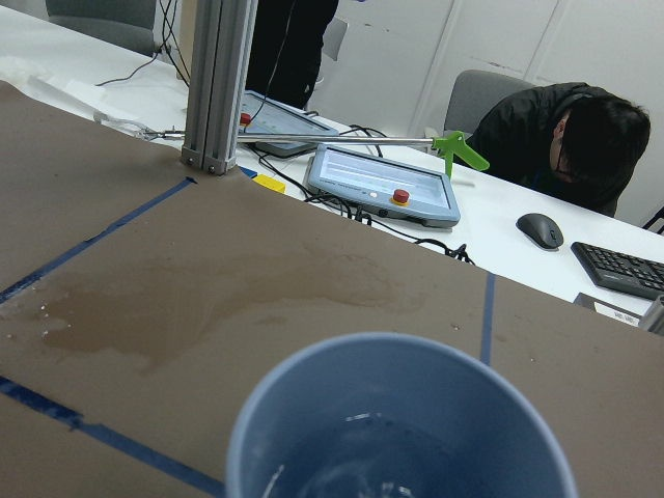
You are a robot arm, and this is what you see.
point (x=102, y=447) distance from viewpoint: 12.0 inches.
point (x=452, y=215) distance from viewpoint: 35.9 inches.
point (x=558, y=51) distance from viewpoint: 84.7 inches.
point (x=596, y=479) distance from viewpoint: 15.0 inches.
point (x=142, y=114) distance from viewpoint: 40.7 inches.
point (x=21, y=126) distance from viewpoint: 25.0 inches.
